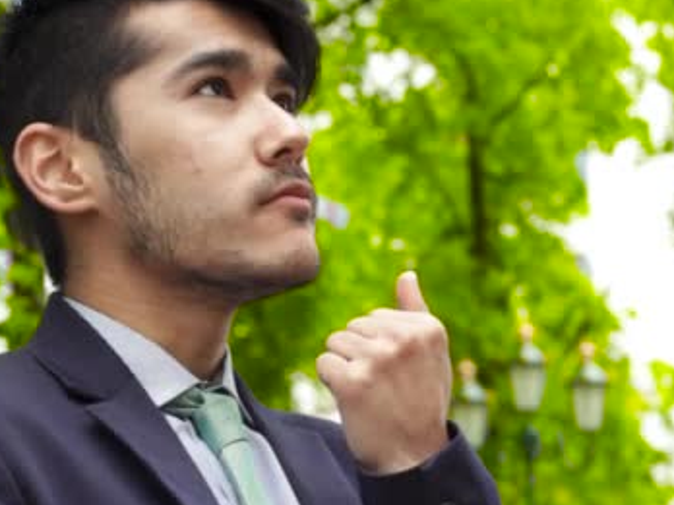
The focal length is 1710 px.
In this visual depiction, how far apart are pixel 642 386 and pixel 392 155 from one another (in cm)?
1871

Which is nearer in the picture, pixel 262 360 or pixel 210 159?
pixel 210 159

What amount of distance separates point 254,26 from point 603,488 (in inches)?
599

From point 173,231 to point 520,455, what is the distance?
14117mm

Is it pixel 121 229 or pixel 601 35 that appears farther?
pixel 601 35

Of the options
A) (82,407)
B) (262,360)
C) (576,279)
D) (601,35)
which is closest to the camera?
(82,407)

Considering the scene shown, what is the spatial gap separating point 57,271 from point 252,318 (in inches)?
377

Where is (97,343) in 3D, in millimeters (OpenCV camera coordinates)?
(-306, 116, 2188)

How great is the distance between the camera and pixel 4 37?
238cm

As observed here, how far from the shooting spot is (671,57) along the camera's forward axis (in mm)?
15542

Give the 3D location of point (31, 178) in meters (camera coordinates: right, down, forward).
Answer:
(-0.41, -0.10, 2.28)

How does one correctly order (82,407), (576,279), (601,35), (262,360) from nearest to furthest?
(82,407) → (262,360) → (601,35) → (576,279)

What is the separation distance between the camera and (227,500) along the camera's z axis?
2143 millimetres

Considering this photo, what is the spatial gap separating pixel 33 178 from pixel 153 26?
0.26 m

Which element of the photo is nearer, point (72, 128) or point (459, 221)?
point (72, 128)

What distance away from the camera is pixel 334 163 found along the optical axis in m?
15.8

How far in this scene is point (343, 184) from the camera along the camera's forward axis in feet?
52.4

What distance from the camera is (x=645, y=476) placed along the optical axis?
17585 mm

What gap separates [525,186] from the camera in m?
16.8

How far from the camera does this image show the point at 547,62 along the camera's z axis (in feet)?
49.2

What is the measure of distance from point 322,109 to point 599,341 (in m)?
4.50

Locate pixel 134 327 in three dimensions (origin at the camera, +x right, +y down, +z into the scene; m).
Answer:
(-0.26, 0.10, 2.22)

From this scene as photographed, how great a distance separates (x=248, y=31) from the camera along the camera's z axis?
2.29 meters
